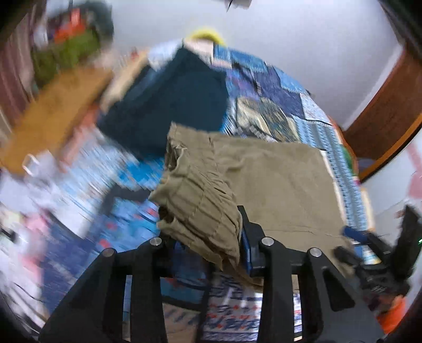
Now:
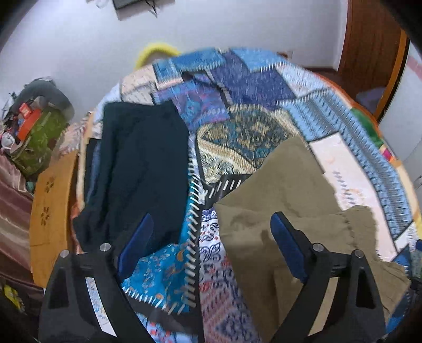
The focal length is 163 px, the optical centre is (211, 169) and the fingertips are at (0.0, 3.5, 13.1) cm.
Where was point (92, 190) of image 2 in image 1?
[141, 92]
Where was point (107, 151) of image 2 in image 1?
[170, 73]
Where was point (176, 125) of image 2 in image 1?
[222, 87]
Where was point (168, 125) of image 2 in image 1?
[217, 83]
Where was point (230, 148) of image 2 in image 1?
[259, 113]
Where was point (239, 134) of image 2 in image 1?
[265, 110]
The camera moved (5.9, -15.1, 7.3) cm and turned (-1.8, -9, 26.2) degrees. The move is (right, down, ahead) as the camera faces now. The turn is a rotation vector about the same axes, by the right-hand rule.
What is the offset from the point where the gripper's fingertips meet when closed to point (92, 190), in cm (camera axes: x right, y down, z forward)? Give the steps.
Match in image 1: (141, 92)
Lens distortion: too large to triangulate
Depth ≈ 25.1 cm
Right of the camera ≈ -23.2 cm
Down from the camera ≈ 3.9 cm
Offset = (right, down, depth) - fingertips = (-23.2, 3.9, 25.1) - (0.0, 3.5, 13.1) = (-23.2, 0.4, 12.0) cm
Between the fingers? no
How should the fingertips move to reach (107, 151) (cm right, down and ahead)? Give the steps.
Match in image 1: (170, 73)
Lens distortion: too large to triangulate
Depth ≈ 26.8 cm
Right of the camera ≈ -20.3 cm
Down from the camera ≈ -3.7 cm
Offset = (right, down, depth) - fingertips = (-20.3, -3.7, 26.8) - (0.0, 3.5, 13.1) = (-20.3, -7.2, 13.7) cm
Between the fingers? no
